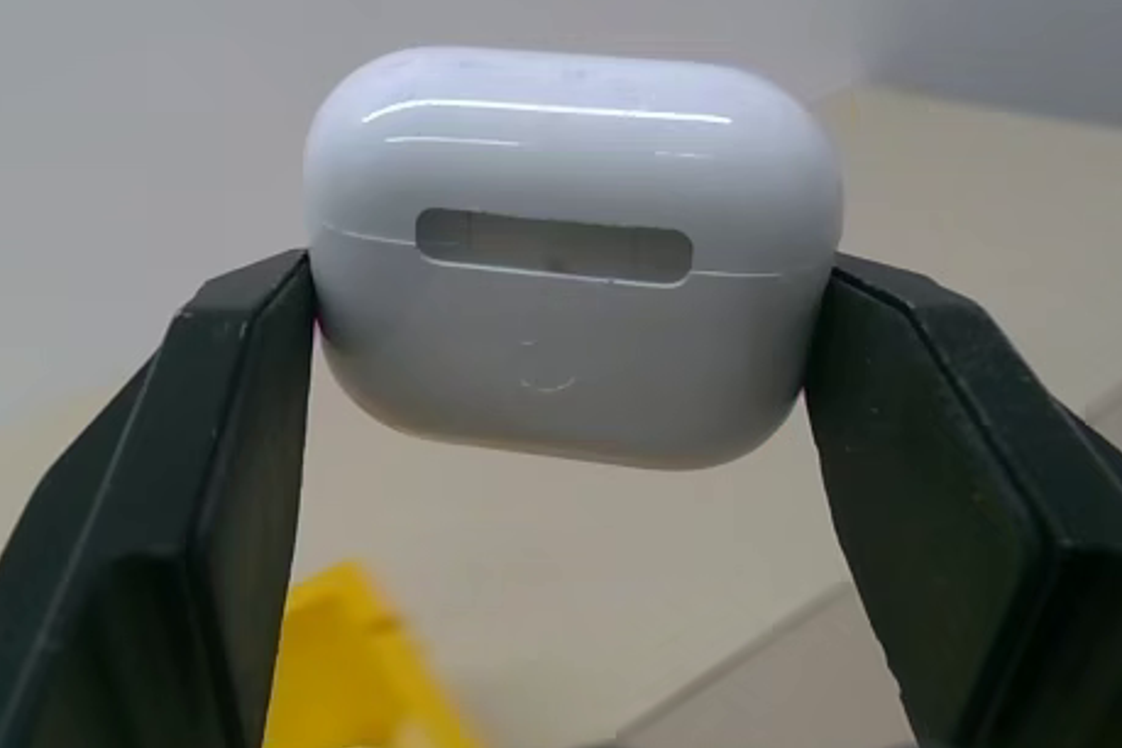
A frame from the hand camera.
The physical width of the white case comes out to 4.7 centimeters.
